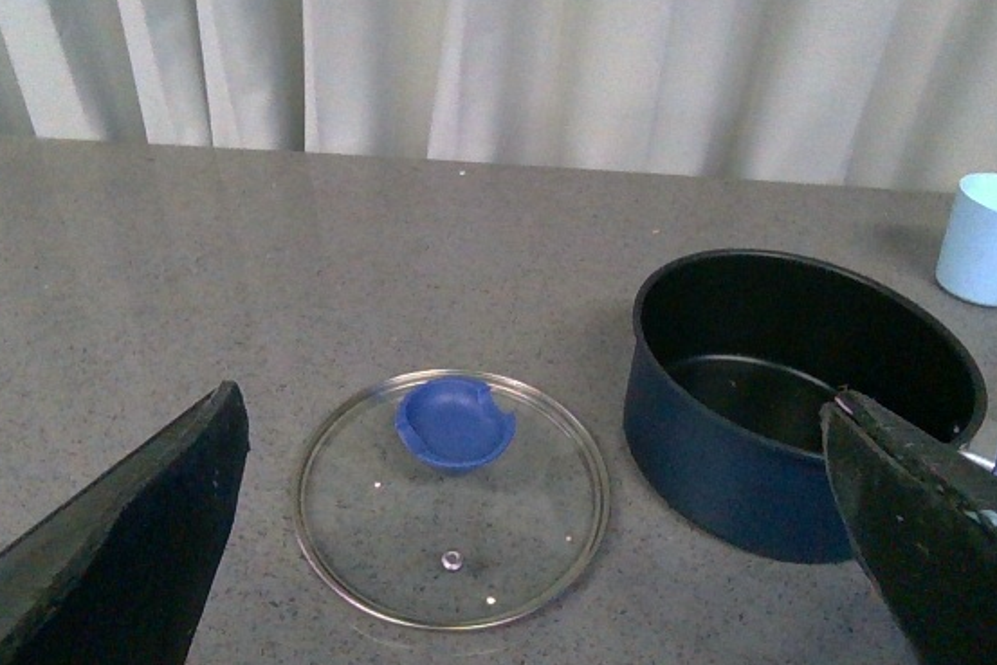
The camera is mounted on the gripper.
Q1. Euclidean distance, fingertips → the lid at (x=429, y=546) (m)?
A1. 0.282 meters

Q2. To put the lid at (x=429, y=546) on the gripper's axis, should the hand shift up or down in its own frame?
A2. Down

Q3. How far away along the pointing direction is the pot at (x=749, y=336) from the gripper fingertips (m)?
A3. 0.302 meters

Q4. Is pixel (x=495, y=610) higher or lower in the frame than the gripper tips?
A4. Lower

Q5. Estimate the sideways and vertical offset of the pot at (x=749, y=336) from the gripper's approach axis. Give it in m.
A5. Right: 0.178 meters; down: 0.206 meters

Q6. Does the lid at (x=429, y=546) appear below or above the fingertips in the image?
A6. Below

